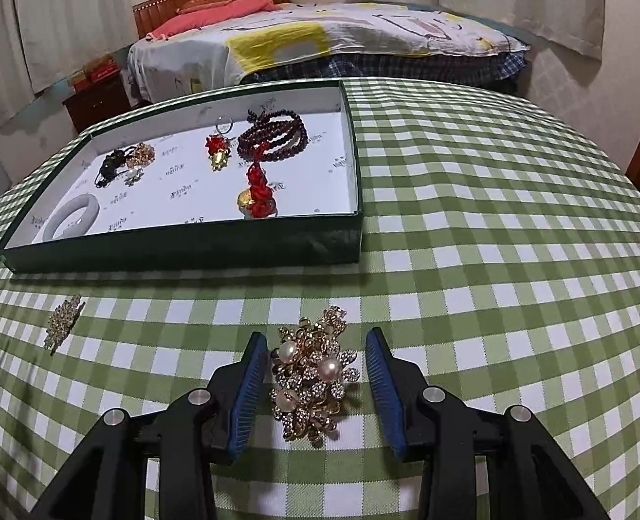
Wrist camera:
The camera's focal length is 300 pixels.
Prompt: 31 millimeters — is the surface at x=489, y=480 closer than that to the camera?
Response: no

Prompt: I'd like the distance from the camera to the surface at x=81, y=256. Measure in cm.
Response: The surface at x=81, y=256 sits about 15.4 centimeters away.

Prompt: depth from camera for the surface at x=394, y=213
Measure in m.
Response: About 0.181 meters.

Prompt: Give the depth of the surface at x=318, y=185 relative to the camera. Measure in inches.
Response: The depth is 7.9 inches.

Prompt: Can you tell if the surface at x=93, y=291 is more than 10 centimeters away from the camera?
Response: yes

